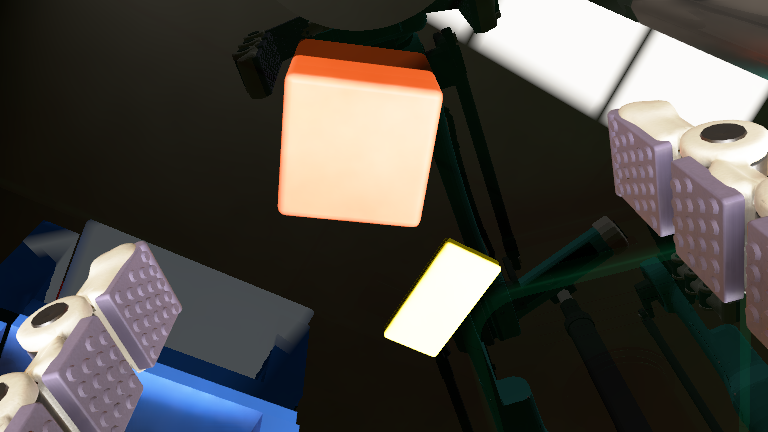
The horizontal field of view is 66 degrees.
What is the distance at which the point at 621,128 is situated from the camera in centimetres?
13.3

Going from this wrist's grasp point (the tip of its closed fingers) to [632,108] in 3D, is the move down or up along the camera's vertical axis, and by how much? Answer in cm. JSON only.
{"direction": "up", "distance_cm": 2.4}

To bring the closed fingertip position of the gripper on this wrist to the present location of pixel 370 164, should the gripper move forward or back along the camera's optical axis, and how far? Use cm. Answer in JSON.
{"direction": "forward", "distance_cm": 6.6}

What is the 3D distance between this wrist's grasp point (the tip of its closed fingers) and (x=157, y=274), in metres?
0.059

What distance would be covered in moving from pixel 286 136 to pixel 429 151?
5.1cm

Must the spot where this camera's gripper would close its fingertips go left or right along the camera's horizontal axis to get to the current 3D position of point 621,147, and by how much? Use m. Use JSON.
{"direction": "right", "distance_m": 0.056}

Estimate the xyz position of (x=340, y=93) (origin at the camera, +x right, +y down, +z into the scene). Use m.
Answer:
(-0.015, -0.042, 0.203)

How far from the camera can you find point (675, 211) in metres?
0.117

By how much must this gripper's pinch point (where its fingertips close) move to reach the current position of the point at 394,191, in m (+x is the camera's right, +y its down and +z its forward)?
(0.005, -0.009, 0.071)

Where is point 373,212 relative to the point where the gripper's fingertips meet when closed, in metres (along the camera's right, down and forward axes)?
(-0.003, -0.001, 0.075)

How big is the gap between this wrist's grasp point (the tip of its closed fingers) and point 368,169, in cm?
6.9

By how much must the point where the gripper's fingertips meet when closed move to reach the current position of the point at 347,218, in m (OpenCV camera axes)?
(-0.013, 0.001, 0.076)

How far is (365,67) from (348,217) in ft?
0.184

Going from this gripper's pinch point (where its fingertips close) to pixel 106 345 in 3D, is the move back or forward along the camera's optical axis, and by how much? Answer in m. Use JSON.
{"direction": "back", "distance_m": 0.026}

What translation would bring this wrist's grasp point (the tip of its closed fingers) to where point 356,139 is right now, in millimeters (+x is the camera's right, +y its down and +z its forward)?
(-9, -27, 61)

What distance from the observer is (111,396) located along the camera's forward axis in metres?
0.120

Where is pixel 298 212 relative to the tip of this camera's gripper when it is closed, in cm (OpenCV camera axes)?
(-3.1, -0.1, 7.4)

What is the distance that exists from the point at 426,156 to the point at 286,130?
5.1 centimetres

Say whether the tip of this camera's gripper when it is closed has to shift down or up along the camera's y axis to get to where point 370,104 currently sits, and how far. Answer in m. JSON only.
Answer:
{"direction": "up", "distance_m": 0.038}

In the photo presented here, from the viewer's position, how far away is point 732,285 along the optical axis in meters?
0.105
